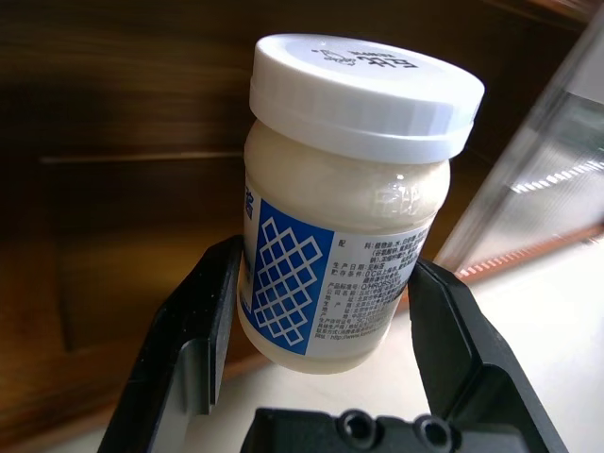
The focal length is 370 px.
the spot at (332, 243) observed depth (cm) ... 8
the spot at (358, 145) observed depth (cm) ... 7
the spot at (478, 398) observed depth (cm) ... 7
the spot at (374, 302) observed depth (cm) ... 9
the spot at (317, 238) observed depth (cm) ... 8
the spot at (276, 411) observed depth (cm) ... 6
